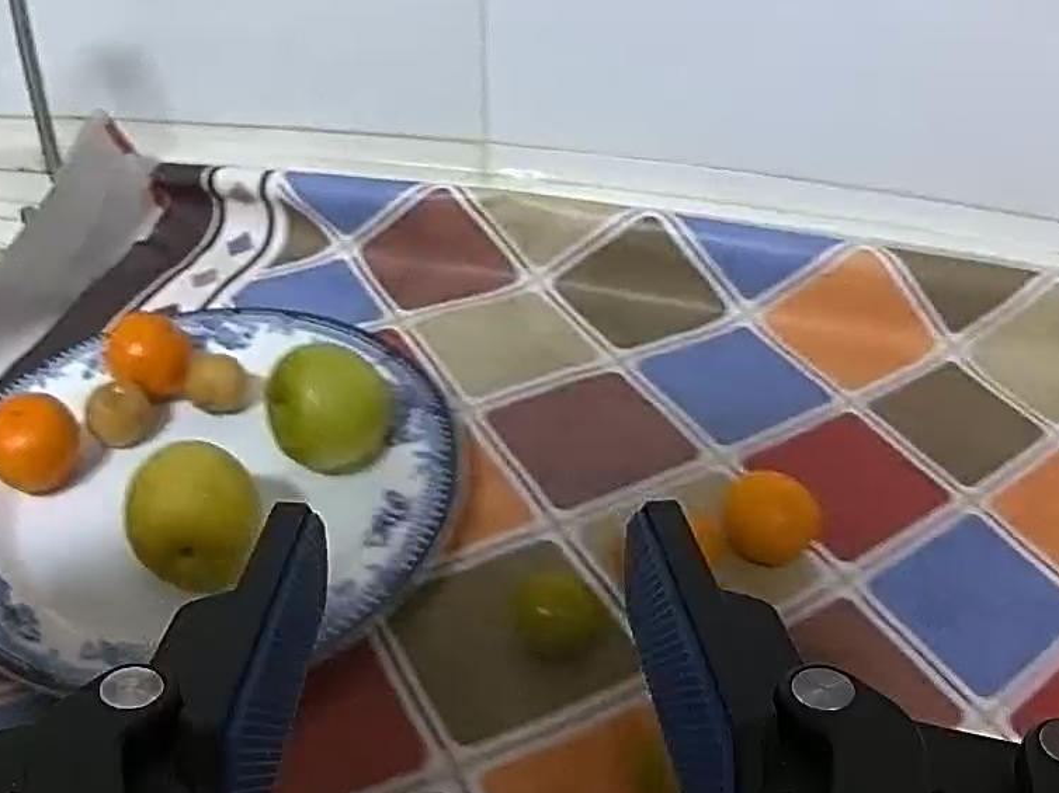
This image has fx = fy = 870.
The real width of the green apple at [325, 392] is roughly 0.047 m.
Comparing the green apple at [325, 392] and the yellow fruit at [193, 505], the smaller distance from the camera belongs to the yellow fruit.
